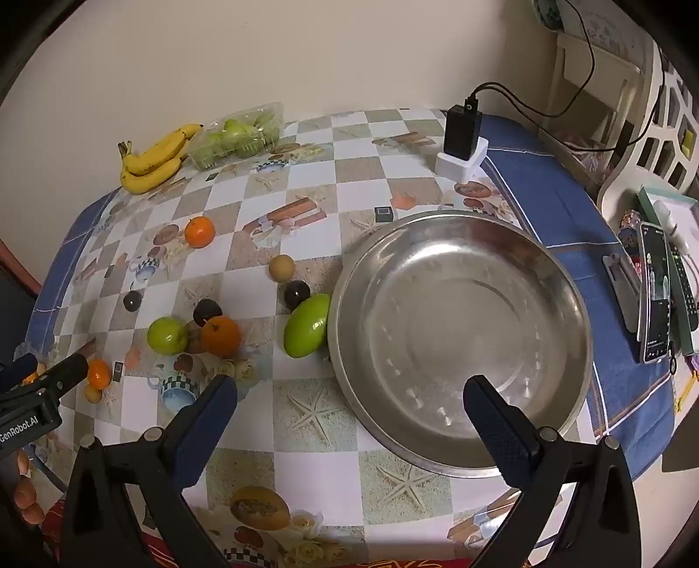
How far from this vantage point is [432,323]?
224mm

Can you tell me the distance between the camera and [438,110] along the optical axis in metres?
0.42

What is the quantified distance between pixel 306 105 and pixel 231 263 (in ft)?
1.26

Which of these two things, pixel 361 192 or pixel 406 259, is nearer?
pixel 406 259

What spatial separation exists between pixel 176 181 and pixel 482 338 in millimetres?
567

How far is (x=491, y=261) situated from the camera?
0.807 ft

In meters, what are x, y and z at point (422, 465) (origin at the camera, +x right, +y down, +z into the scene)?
(0.047, 0.105, 0.143)

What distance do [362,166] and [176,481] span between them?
386 mm

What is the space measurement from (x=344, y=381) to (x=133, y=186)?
0.59m

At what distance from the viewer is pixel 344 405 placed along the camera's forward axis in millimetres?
200

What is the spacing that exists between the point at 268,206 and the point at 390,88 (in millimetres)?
364

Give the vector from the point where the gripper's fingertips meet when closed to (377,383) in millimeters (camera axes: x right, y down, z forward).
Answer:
(21, 28, 71)

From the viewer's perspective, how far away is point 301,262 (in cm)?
27.2

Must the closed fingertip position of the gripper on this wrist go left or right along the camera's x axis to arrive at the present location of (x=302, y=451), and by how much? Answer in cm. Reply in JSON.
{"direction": "left", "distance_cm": 3.7}

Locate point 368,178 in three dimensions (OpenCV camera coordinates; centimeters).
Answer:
(2.7, -16.2, 33.0)

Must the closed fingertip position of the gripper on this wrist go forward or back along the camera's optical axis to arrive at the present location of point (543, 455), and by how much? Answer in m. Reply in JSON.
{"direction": "back", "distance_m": 0.080}

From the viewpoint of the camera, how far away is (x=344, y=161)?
35.7 cm

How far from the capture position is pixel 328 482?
6.62 inches

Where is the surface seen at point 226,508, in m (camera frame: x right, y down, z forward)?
(-0.103, 0.175, 0.157)

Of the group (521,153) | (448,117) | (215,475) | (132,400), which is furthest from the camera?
(521,153)

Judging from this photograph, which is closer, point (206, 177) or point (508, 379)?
point (508, 379)

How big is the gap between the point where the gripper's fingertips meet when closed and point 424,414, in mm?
97

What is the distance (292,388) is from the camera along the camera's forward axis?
210 mm

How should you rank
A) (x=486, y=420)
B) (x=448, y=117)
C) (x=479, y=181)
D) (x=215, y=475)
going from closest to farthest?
(x=486, y=420), (x=215, y=475), (x=448, y=117), (x=479, y=181)

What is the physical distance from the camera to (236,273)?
0.28 m

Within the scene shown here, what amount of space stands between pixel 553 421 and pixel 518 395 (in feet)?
0.14

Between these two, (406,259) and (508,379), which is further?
(406,259)
